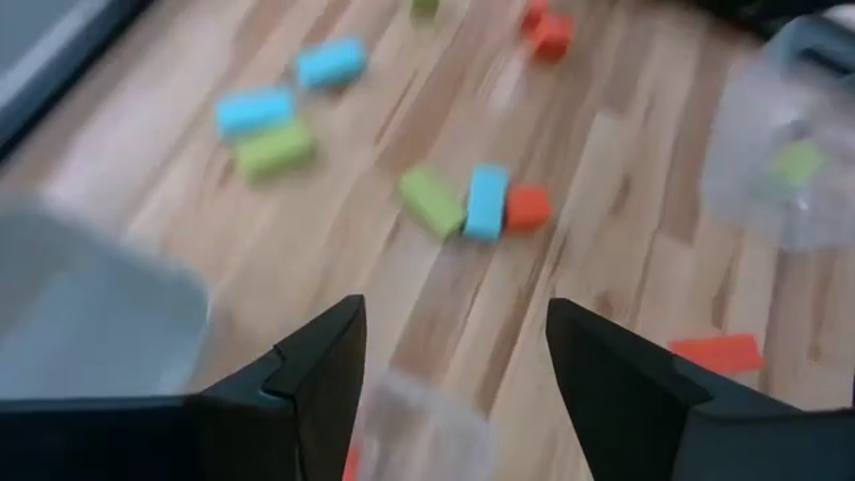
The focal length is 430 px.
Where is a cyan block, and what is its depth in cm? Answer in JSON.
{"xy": [250, 111], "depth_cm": 35.3}
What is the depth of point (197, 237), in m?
0.331
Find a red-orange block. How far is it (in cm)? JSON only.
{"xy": [527, 207], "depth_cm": 35.9}
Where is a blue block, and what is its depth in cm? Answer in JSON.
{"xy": [488, 187], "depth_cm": 37.4}
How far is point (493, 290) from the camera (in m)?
0.364
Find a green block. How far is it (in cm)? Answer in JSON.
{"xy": [432, 202], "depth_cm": 36.0}
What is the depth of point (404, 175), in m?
0.380
